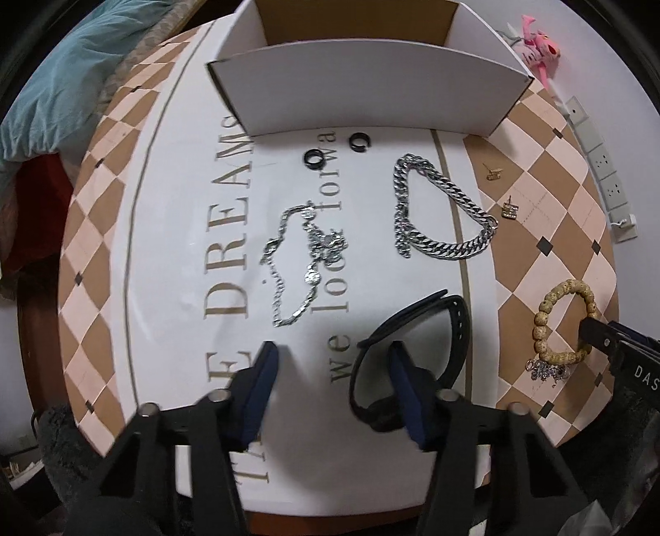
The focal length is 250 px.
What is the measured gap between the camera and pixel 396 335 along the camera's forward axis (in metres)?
0.130

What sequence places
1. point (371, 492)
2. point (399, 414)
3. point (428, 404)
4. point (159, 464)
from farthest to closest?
point (371, 492) > point (399, 414) > point (428, 404) > point (159, 464)

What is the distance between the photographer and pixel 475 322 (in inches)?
5.08

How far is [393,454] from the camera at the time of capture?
12.2 cm

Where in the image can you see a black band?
(412, 354)

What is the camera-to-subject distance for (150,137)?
0.513 feet

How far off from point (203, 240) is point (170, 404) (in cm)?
11.2

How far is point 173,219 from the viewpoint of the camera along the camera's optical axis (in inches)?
5.68

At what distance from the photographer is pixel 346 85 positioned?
11.0 centimetres

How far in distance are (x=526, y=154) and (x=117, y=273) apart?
337 millimetres

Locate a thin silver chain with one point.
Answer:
(300, 264)

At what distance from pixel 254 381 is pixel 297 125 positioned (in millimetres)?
153

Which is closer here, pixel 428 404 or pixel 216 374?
pixel 428 404

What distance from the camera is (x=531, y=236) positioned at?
0.437 ft

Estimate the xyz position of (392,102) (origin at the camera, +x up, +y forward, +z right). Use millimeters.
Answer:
(108, 123, 37)

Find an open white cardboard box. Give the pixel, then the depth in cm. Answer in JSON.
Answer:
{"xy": [363, 95], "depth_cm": 11.8}

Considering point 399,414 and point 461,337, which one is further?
point 461,337

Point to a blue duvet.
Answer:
(49, 103)

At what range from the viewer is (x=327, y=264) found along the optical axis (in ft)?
0.447

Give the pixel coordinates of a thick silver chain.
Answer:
(437, 215)

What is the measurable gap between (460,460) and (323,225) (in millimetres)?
126

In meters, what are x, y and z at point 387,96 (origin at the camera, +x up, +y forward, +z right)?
(0.109, 0.118, 0.033)
